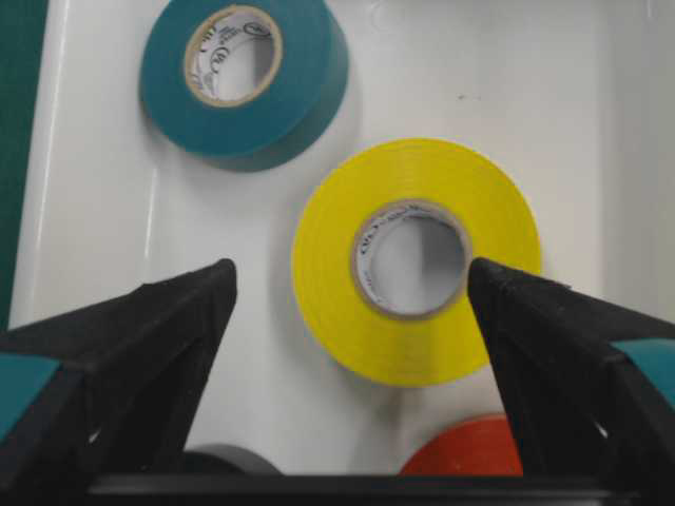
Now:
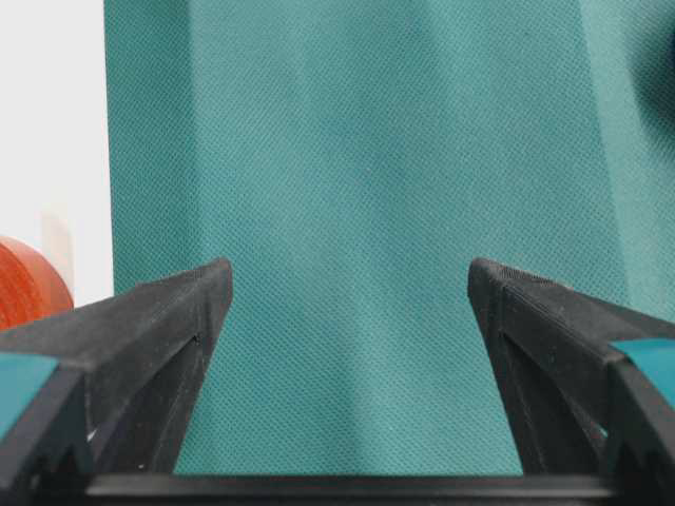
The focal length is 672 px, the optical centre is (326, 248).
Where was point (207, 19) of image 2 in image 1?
out of view
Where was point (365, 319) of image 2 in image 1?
out of view
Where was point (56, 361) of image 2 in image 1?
on the gripper
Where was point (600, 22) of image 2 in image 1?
out of view
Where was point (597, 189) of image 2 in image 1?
out of view
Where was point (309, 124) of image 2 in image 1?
out of view
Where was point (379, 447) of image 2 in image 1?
out of view
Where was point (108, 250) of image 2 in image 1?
out of view
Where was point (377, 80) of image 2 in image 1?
out of view
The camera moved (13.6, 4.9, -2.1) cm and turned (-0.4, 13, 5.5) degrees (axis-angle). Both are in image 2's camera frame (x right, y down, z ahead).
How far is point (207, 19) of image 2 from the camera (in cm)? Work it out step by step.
In image 1: out of view, so can't triangulate
Estimated depth ≈ 22.8 cm
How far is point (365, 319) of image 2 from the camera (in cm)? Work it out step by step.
In image 1: out of view, so can't triangulate
Estimated depth ≈ 21.0 cm
